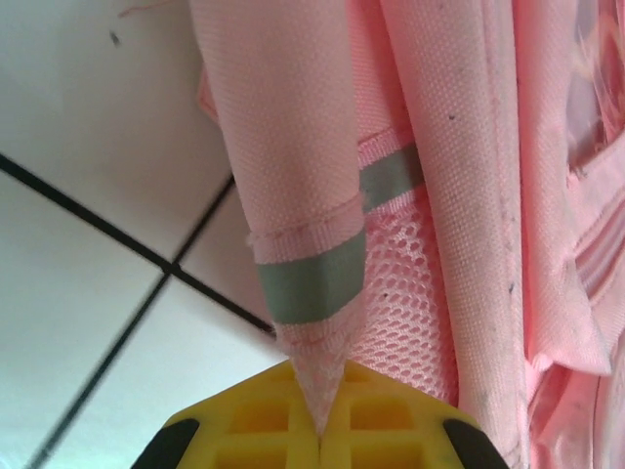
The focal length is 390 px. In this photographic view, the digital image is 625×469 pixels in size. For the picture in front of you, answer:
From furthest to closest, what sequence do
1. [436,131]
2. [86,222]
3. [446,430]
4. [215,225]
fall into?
[215,225] > [86,222] > [436,131] > [446,430]

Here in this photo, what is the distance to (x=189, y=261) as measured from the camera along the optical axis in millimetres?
138

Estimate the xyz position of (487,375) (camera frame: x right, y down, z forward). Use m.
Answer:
(0.046, 0.036, 0.100)

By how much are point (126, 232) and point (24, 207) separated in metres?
0.028

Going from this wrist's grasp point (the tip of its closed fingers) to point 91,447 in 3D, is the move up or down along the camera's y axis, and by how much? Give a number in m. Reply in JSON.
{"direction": "down", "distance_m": 0.034}

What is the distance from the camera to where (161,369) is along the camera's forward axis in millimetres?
135

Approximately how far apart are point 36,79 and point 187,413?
10.0cm

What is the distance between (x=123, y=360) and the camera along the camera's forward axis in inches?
5.00

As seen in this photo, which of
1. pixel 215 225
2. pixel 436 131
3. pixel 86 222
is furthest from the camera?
pixel 215 225

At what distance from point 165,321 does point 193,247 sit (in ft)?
0.091

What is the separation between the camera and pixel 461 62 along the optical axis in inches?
3.13

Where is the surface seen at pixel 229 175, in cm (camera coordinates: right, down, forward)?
(-3.0, -2.3, 14.5)

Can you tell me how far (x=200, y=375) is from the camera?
14.5 centimetres

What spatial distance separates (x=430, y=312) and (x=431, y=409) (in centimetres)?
3.5

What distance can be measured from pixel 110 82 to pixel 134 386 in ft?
0.324

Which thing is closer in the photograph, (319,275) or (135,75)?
(319,275)

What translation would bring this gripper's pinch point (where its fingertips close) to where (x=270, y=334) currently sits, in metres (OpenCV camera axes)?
(-0.019, 0.007, 0.070)

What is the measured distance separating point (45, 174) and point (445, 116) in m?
0.108

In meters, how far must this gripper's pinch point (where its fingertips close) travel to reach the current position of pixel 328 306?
0.030

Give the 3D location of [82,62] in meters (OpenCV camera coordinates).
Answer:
(-0.067, -0.051, 0.112)

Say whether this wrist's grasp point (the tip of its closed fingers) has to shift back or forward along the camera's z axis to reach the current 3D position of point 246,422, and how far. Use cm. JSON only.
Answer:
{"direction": "back", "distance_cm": 2.3}

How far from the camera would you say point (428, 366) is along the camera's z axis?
100 millimetres

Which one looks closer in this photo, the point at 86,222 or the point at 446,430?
the point at 446,430

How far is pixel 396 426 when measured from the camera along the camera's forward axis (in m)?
0.070

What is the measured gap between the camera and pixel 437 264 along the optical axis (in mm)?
97

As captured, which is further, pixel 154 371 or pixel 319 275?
pixel 154 371

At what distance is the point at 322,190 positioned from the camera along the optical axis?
6.9 centimetres
